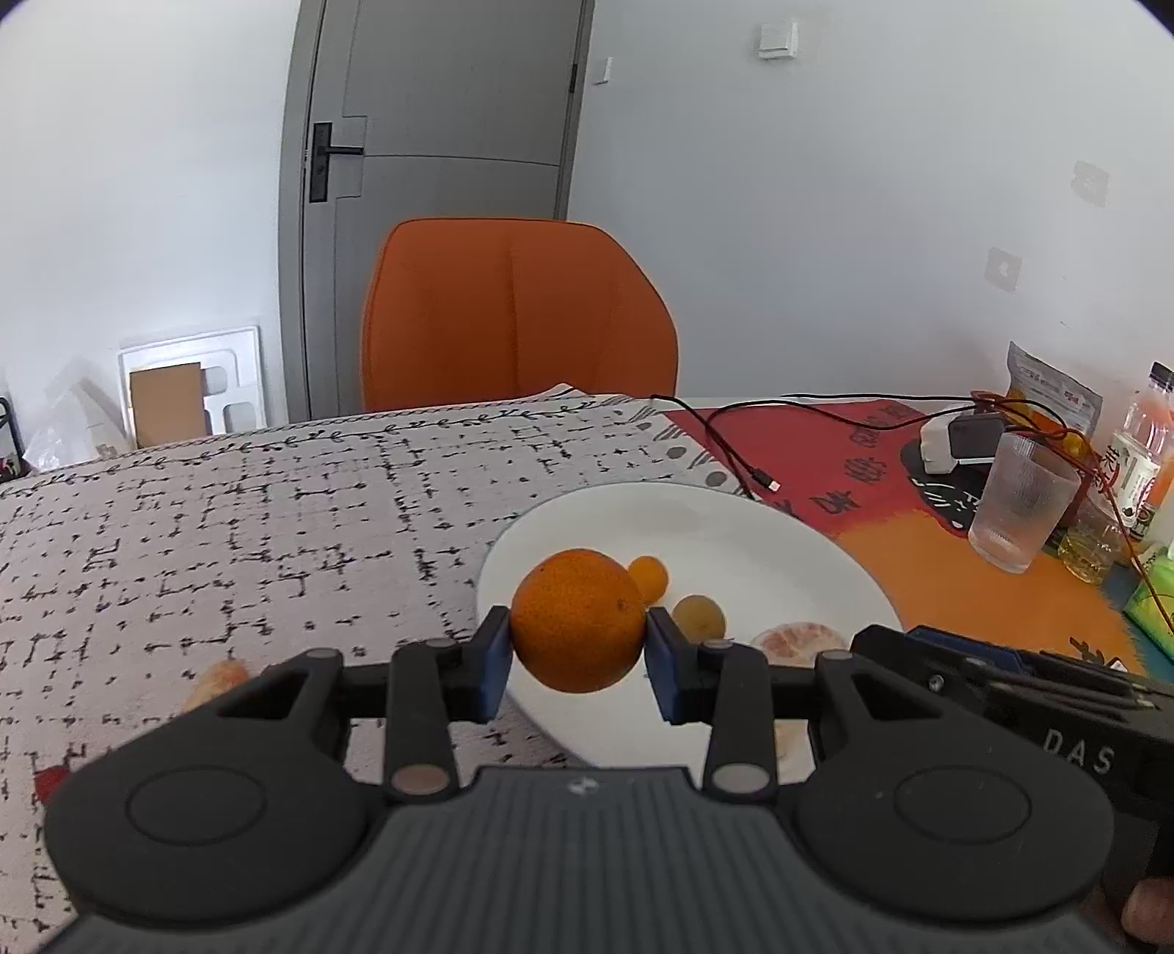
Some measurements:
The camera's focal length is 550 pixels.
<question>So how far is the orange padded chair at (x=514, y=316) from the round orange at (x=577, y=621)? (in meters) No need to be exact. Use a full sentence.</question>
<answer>The round orange at (x=577, y=621) lies at a distance from the orange padded chair at (x=514, y=316) of about 0.68 meters.</answer>
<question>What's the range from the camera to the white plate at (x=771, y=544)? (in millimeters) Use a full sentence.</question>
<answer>The white plate at (x=771, y=544) has a depth from the camera of 301 millimeters.</answer>
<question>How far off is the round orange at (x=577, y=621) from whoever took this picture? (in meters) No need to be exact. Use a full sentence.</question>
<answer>The round orange at (x=577, y=621) lies at roughly 0.13 meters from the camera.</answer>
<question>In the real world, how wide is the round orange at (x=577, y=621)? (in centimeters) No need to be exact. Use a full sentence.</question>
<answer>The width of the round orange at (x=577, y=621) is 3 centimeters.</answer>
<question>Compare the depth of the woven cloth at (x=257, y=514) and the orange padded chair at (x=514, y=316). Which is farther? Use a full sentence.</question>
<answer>Looking at the woven cloth at (x=257, y=514) and the orange padded chair at (x=514, y=316), the one further back is the orange padded chair.</answer>
